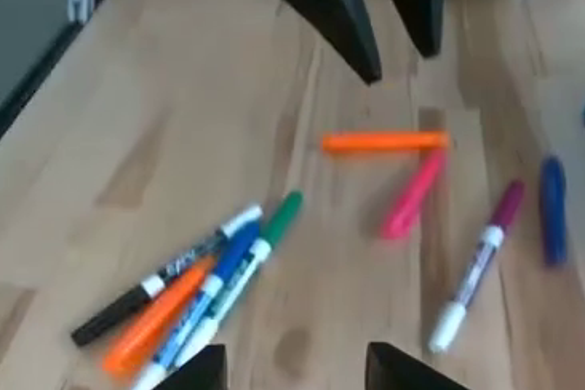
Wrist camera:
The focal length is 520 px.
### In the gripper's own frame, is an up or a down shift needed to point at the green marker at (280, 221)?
down

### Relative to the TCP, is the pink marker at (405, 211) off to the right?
yes

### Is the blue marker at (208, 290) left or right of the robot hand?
left

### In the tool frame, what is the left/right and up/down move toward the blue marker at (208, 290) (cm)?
3.6 left, 5.3 down

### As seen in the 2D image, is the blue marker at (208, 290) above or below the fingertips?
above

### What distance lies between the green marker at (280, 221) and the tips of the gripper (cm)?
21.4

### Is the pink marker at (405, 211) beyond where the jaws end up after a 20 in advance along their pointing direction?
no

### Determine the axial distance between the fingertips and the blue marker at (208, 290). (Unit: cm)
17.0

